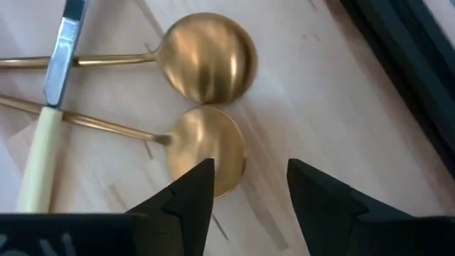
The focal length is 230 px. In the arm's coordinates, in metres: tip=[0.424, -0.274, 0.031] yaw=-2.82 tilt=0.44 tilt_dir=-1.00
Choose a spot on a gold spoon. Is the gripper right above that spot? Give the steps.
Gold spoon: pixel (204, 55)
Where the gripper would land: (255, 163)
Gap right in the picture: about -0.026 m
Gap up in the picture: about 0.058 m
Picture right, in the arm's axes = (cos(yaw), sin(yaw)) = (cos(-2.82), sin(-2.82)) = (-0.949, -0.316)
Picture up, in the arm's axes = (-sin(yaw), cos(yaw)) = (0.316, -0.949)
Move = gap right * picture right + gap up * picture up = -0.026 * (-0.949, -0.316) + 0.058 * (0.316, -0.949) = (0.043, -0.047) m
New position = tip + move = (0.424, -0.274) + (0.043, -0.047) = (0.467, -0.321) m
Length of the move = sqrt(0.043^2 + (-0.047)^2) = 0.064 m
Lined up (within 0.02 m)? 0.064 >= 0.02, so no
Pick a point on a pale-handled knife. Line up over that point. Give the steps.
Pale-handled knife: pixel (35, 192)
Where the gripper would land: (255, 163)
Gap right in the picture: about -0.142 m
Gap up in the picture: about -0.020 m
Picture right, in the arm's axes = (cos(yaw), sin(yaw)) = (cos(-2.82), sin(-2.82)) = (-0.949, -0.316)
Picture up, in the arm's axes = (-sin(yaw), cos(yaw)) = (0.316, -0.949)
Move = gap right * picture right + gap up * picture up = -0.142 * (-0.949, -0.316) + (-0.020) * (0.316, -0.949) = (0.128, 0.064) m
New position = tip + move = (0.424, -0.274) + (0.128, 0.064) = (0.552, -0.210) m
Length of the move = sqrt(0.128^2 + 0.064^2) = 0.143 m
Lined up to begin with (within 0.02 m)? 0.143 >= 0.02, so no
